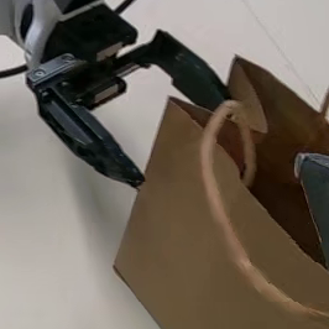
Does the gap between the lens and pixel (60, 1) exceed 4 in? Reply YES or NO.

YES

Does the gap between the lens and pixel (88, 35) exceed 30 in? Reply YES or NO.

NO

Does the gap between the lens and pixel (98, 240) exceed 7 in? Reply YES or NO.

YES

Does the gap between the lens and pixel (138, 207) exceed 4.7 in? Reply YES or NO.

YES

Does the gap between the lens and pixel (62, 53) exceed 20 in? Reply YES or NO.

NO

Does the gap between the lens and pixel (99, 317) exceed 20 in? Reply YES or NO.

NO

